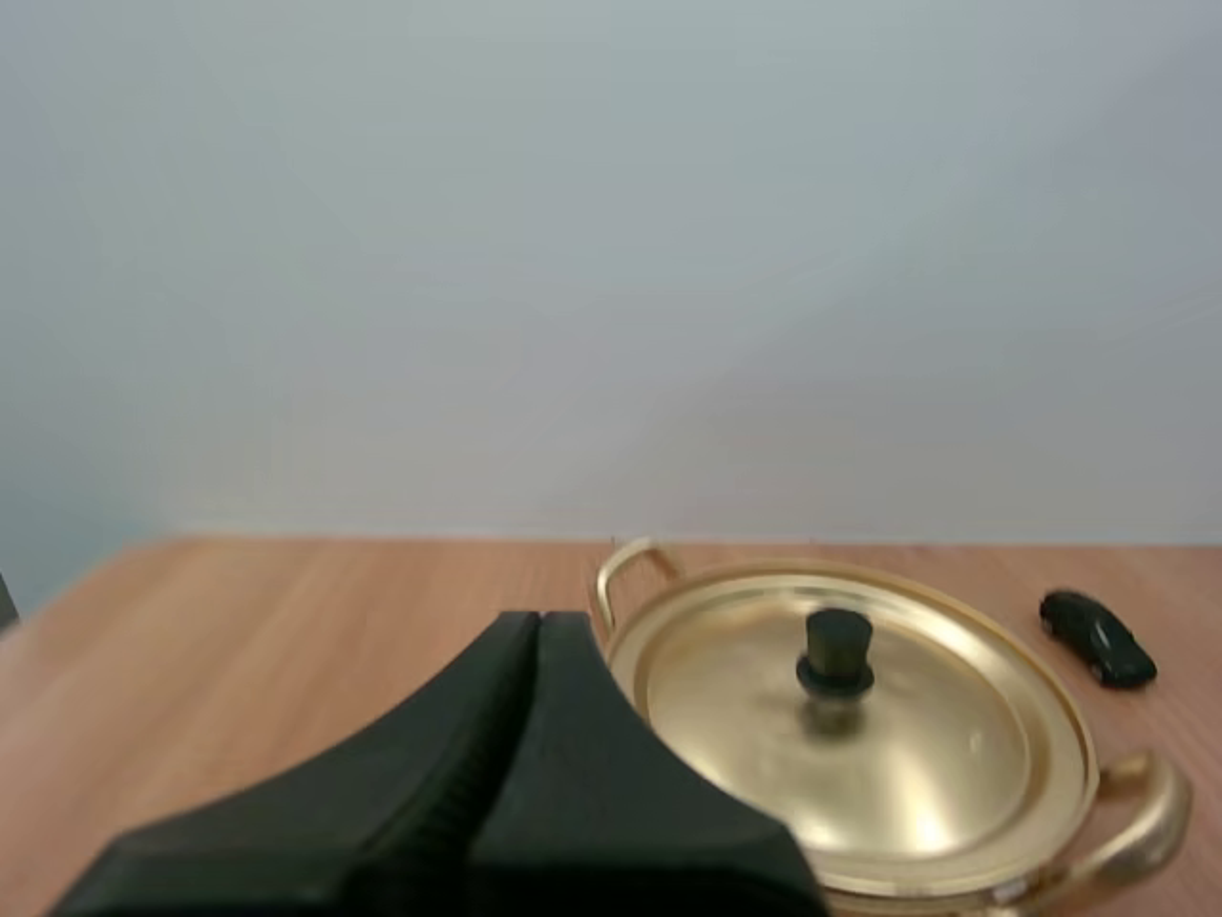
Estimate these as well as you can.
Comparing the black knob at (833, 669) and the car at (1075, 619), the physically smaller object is the black knob.
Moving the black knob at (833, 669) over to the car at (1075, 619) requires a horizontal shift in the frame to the right.
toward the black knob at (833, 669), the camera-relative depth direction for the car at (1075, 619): closer
